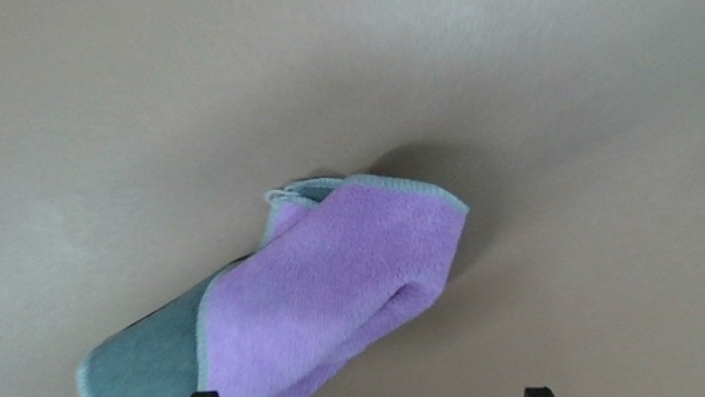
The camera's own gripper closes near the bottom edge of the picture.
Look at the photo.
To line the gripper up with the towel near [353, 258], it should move 1.5 centimeters to the left and 2.5 centimeters up.
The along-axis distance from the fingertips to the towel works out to 8.8 centimeters.
